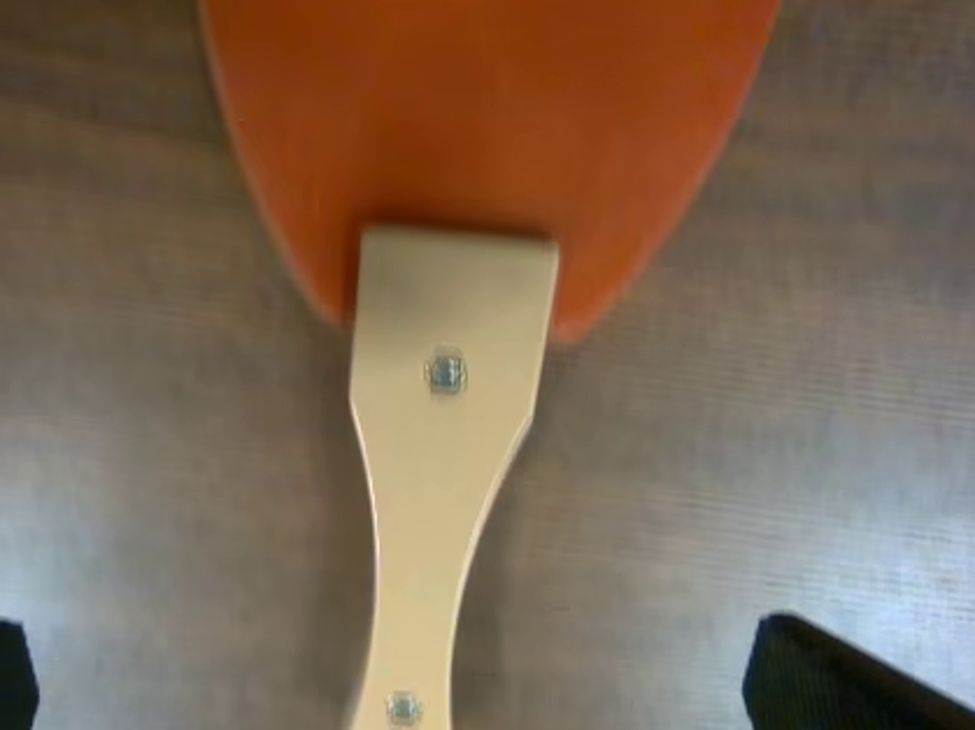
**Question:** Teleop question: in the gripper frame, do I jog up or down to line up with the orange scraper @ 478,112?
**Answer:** up

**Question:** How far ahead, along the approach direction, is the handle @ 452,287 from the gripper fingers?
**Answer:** 5.5 centimeters

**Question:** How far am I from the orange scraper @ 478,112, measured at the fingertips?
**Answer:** 8.8 centimeters

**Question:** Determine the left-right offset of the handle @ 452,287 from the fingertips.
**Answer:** right 1.1 centimeters

